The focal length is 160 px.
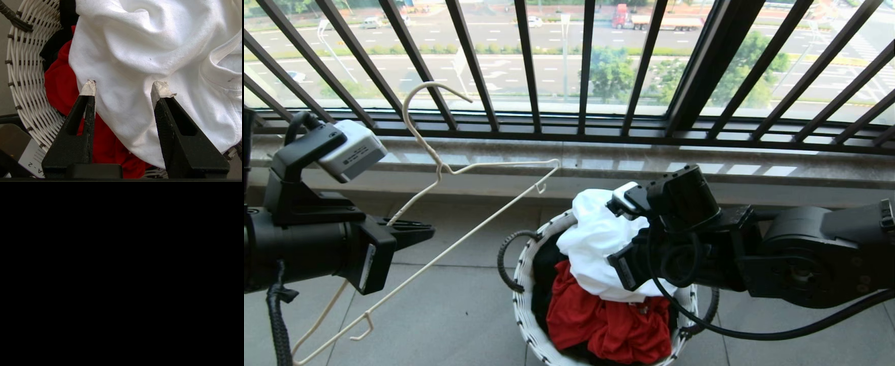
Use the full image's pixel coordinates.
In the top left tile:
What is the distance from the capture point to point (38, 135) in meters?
0.284

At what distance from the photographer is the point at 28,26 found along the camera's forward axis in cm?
25.9

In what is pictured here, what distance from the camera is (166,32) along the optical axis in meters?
0.130

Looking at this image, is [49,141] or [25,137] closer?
[49,141]

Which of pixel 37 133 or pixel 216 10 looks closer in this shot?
pixel 216 10

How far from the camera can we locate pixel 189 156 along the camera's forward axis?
0.068 m

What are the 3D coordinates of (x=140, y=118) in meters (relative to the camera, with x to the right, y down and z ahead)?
(0.018, 0.025, 0.154)

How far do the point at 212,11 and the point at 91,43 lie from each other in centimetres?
10.4

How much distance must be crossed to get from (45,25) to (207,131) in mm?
296

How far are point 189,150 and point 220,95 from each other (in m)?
0.096

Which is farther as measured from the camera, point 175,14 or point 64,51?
point 64,51

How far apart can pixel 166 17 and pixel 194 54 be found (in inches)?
1.43

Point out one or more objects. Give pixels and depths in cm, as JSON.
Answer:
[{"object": "white shirt", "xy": [151, 50], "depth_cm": 13.0}]

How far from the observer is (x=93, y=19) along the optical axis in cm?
14.8

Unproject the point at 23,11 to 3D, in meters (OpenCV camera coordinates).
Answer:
(-0.149, -0.121, 0.241)

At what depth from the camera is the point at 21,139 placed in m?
0.379

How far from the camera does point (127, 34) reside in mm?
134

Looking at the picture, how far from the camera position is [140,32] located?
13.1 centimetres
